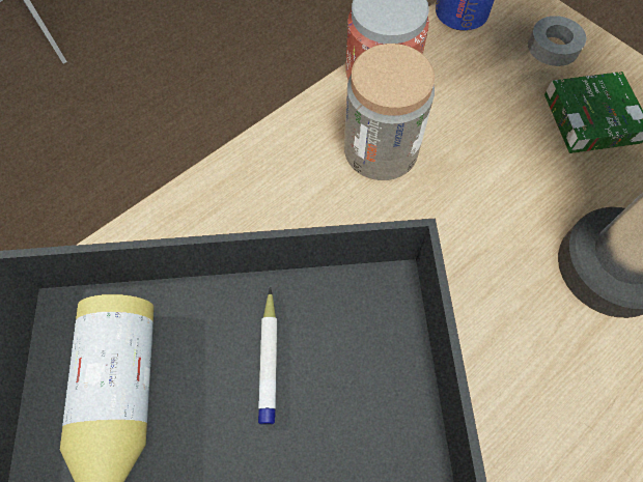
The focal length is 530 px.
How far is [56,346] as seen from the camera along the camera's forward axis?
0.48 meters

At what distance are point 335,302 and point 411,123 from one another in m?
0.18

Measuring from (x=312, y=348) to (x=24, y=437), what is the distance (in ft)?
0.84

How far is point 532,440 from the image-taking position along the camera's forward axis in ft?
1.47

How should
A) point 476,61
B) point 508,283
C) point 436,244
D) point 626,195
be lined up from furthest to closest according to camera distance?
point 476,61 → point 626,195 → point 508,283 → point 436,244

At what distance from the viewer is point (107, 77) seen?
5.784ft

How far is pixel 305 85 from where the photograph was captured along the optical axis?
1.74 m

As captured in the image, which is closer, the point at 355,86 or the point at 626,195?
the point at 355,86

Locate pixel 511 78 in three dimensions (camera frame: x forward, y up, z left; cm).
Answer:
(61.9, 19.1, -22.4)

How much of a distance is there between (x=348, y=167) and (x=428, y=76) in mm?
139

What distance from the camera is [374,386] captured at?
0.47m

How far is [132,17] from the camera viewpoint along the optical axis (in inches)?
74.09

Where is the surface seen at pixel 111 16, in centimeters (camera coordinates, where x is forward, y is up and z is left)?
(188.5, 80.2, 74.9)

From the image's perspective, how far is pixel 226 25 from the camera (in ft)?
6.10

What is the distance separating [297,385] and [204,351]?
9.0 cm

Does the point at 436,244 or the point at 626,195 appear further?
the point at 626,195

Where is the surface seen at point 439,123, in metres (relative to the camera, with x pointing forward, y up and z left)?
(0.592, 0.132, -0.132)

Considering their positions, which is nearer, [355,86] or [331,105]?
[355,86]

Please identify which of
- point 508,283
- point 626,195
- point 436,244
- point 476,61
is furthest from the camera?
point 476,61

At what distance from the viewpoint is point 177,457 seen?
443mm

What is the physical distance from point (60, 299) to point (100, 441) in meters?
0.17

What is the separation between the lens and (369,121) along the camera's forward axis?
0.47 meters

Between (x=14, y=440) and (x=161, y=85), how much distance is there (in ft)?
4.89
